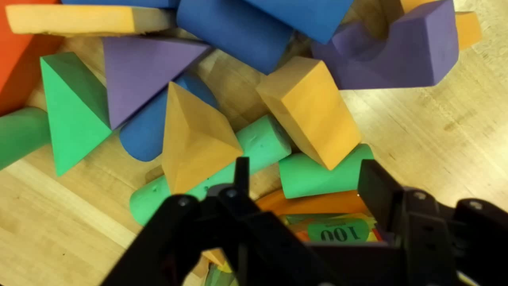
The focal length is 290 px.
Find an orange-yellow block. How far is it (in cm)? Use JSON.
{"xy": [299, 91], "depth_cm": 18.1}
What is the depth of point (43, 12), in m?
0.162
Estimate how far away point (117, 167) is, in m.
0.285
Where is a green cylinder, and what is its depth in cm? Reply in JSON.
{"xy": [307, 180], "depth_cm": 23.0}
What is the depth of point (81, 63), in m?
0.243
